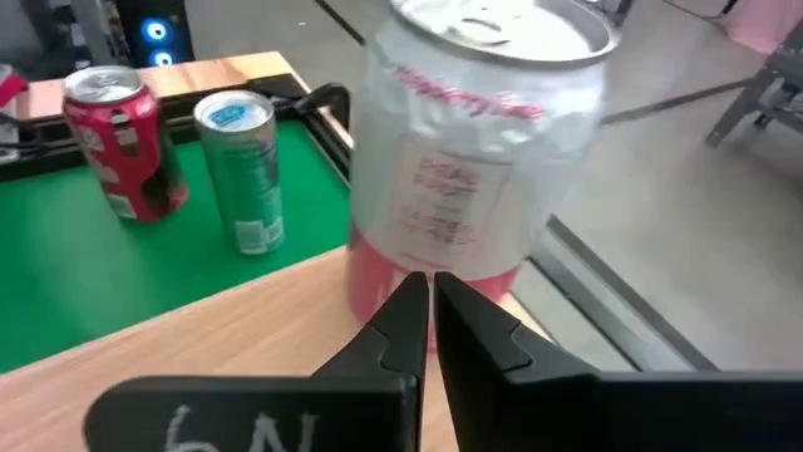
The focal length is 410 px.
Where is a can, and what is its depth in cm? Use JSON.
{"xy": [471, 165], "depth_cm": 9.0}
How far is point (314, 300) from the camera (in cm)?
18.3
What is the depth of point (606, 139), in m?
2.17
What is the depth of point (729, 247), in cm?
170.2
